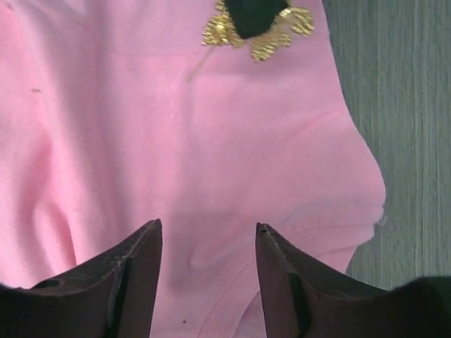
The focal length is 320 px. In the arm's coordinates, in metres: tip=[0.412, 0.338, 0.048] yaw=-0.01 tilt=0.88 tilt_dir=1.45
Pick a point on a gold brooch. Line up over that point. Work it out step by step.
Gold brooch: at (295, 19)
Where the gripper would land: (202, 225)
Offset right in the image: about 0.028 m
Offset up in the image: about 0.083 m
Image right, in the arm's axes = (cos(yaw), sin(yaw)) = (cos(-0.01), sin(-0.01)) = (1.000, -0.010)
Image up, in the arm's axes = (-sin(yaw), cos(yaw)) = (0.010, 1.000)
Move = offset right * image right + offset up * image up = 0.028 * (1.000, -0.010) + 0.083 * (0.010, 1.000) = (0.029, 0.083) m
Goal = tip + move = (0.412, 0.338) + (0.029, 0.083) = (0.441, 0.421) m
Length of the move = sqrt(0.029^2 + 0.083^2) = 0.088 m
Lined up already (within 0.02 m)? 0.088 >= 0.02, so no
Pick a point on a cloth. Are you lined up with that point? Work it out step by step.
Cloth: at (87, 139)
Where the gripper would land: (202, 225)
Offset right in the image: about -0.060 m
Offset up in the image: about 0.045 m
Image right, in the arm's axes = (cos(yaw), sin(yaw)) = (cos(-0.01), sin(-0.01)) = (1.000, -0.010)
Image up, in the arm's axes = (-sin(yaw), cos(yaw)) = (0.010, 1.000)
Move = offset right * image right + offset up * image up = -0.060 * (1.000, -0.010) + 0.045 * (0.010, 1.000) = (-0.060, 0.046) m
Goal = tip + move = (0.412, 0.338) + (-0.060, 0.046) = (0.352, 0.384) m
Length of the move = sqrt((-0.060)^2 + 0.046^2) = 0.076 m
Lined up (within 0.02 m)? 0.076 >= 0.02, so no
